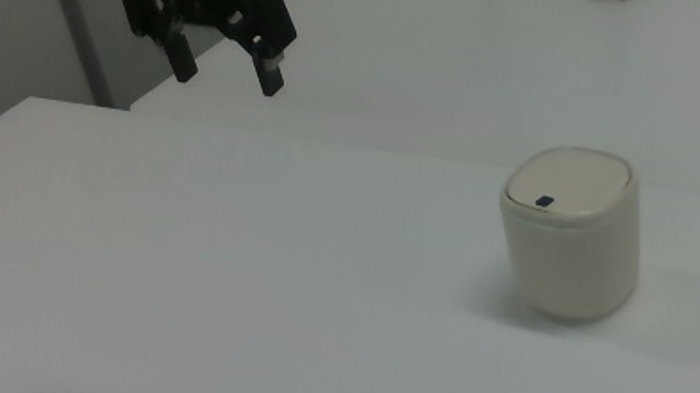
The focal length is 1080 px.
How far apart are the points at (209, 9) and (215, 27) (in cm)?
2.5
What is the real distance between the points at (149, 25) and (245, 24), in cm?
10.3
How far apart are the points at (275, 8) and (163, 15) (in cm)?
10.1
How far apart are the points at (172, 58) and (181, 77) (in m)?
0.020
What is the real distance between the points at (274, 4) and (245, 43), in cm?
4.3
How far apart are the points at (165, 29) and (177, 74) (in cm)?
5.1
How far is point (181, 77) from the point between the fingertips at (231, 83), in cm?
4.5
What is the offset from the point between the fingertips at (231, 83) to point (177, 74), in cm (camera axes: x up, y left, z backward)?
0.8, 4.7, -0.6
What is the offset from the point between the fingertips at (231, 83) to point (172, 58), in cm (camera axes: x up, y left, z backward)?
2.1, 4.9, 0.5
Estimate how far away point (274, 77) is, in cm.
88.3
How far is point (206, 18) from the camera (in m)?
0.856
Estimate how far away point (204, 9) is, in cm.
84.8
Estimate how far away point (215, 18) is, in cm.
85.3
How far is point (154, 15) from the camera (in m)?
0.920
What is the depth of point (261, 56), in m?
0.865
